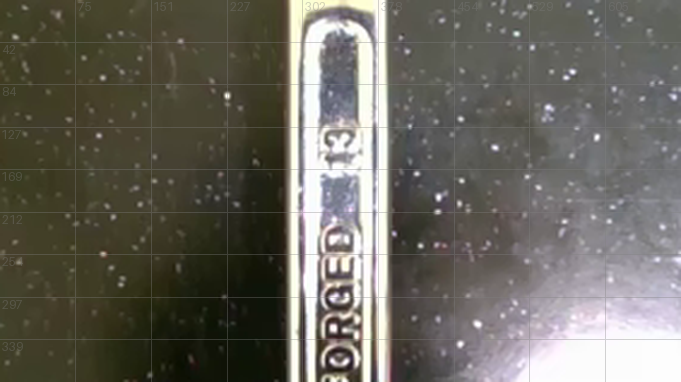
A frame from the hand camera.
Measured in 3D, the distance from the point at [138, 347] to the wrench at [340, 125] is 3.8 cm.
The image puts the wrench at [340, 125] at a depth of 9.5 cm.
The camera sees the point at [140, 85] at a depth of 10.0 cm.
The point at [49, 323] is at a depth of 9.8 cm.
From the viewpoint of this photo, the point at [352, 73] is 9.5 cm away.
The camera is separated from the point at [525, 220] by 10.2 cm.
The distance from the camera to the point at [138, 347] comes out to 9.8 cm.
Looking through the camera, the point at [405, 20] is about 10.3 cm away.
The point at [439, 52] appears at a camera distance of 10.3 cm.
